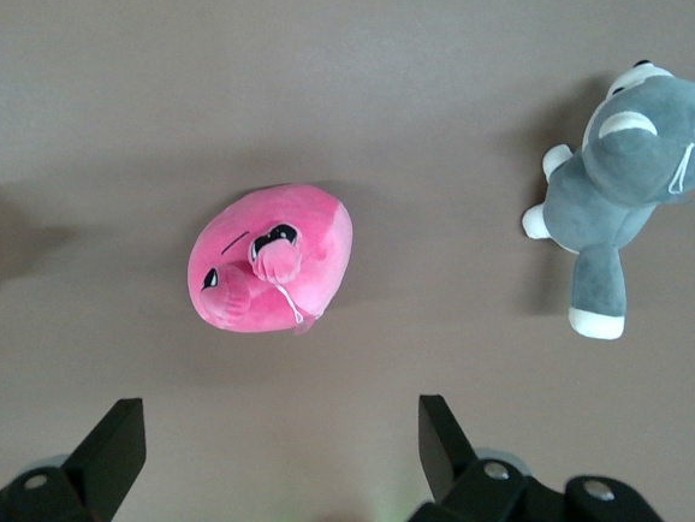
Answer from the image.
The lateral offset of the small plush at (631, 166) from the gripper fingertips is 293 mm to the right.
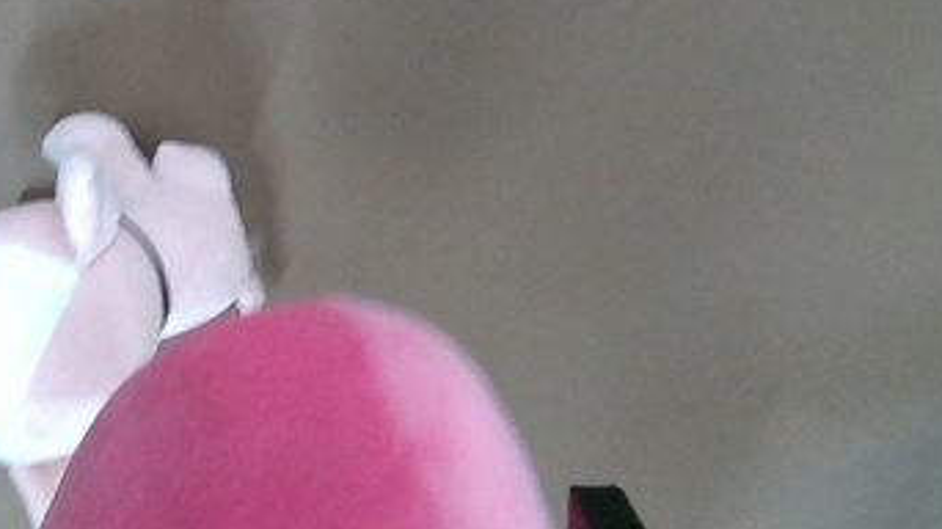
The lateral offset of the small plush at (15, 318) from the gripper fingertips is 105 mm to the left.
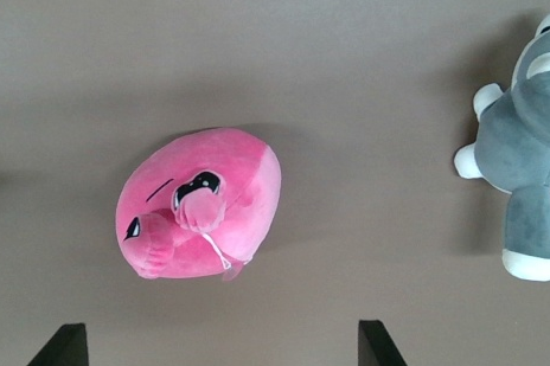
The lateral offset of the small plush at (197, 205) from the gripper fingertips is 33 mm to the left.
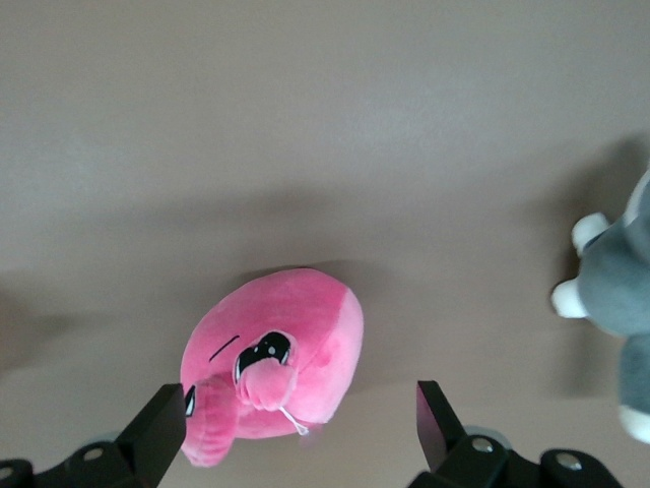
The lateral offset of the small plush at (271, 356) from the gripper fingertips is 26 mm to the left.
